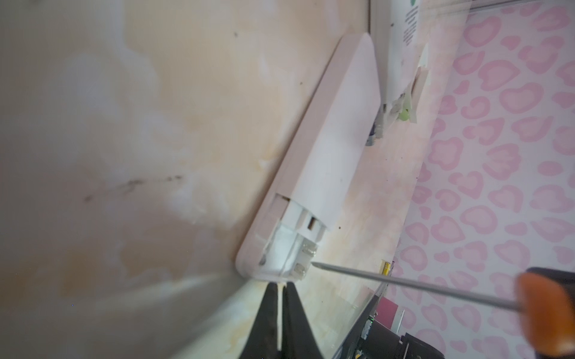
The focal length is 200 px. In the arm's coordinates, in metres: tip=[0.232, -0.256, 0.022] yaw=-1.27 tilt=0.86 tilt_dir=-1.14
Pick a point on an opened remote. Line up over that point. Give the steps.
Opened remote: at (327, 148)
Where the gripper would land: (255, 277)
Offset right in the image ≈ 0.034 m
Offset up in the image ≈ 0.060 m
Image right, in the arm's axes = (cos(yaw), sin(yaw)) = (cos(-1.27), sin(-1.27)) = (0.296, -0.955)
Image up, in the arm's axes = (-sin(yaw), cos(yaw)) = (0.955, 0.296)
Move = offset right * image right + offset up * image up = 0.034 * (0.296, -0.955) + 0.060 * (0.955, 0.296) = (0.067, -0.015) m
Goal = tip + move = (0.232, -0.256) + (0.067, -0.015) = (0.299, -0.271) m
Length of the move = sqrt(0.067^2 + (-0.015)^2) = 0.069 m
Lined up before moving (within 0.02 m)? 0.069 >= 0.02, so no
